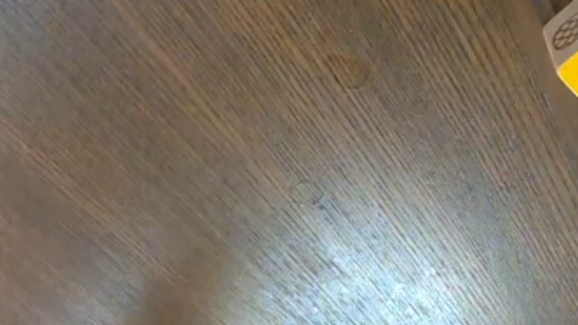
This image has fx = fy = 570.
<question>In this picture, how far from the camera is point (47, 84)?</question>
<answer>21.0 cm</answer>
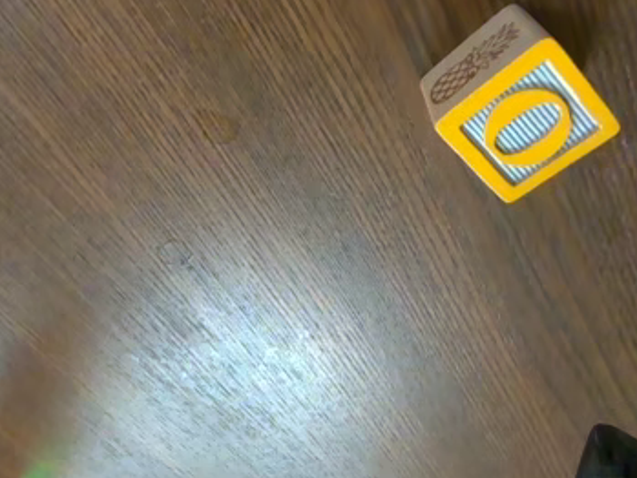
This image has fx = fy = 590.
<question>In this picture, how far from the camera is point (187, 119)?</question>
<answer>17.5 cm</answer>
